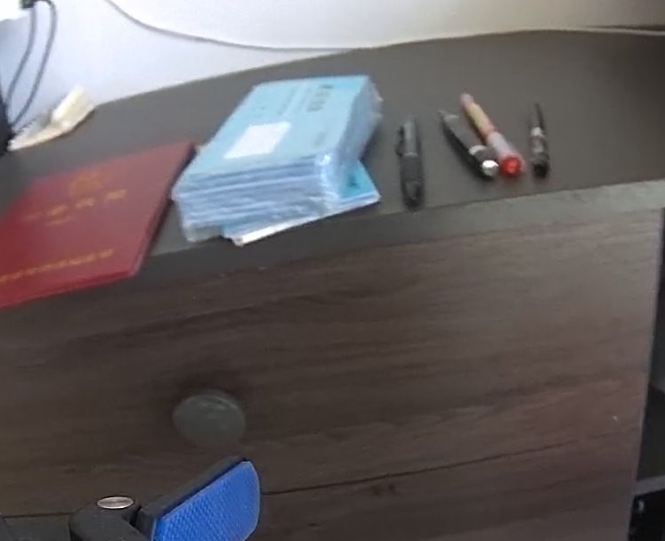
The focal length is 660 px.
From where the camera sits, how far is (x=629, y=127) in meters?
0.41

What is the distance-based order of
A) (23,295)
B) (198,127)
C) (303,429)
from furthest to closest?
(198,127)
(303,429)
(23,295)

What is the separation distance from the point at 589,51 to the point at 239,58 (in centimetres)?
40.5

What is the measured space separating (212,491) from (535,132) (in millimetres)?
346

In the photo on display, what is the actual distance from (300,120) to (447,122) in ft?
0.34

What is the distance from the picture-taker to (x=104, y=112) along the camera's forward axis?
74.6 centimetres

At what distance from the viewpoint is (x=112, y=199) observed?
0.44 metres

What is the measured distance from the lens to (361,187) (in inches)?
14.13

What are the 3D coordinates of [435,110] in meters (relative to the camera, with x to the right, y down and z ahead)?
(0.076, -0.123, 0.496)

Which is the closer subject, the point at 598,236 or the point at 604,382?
the point at 598,236

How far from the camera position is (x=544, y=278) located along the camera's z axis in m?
0.37

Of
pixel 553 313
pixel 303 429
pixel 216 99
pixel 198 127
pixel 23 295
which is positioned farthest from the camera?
pixel 216 99

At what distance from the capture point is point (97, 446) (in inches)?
17.07

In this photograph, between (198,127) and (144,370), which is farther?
(198,127)

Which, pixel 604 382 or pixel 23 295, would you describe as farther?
pixel 604 382

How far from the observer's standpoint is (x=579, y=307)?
37.9cm

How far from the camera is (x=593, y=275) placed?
1.207ft

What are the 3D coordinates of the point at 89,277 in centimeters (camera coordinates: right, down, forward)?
(-13.1, 0.2, 34.0)

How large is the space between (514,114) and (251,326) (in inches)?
9.46

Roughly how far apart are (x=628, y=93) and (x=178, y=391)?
15.71 inches

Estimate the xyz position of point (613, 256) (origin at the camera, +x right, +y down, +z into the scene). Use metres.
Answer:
(0.162, -0.010, 0.362)

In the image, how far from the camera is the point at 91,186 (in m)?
0.47

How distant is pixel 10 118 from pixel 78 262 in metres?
0.51
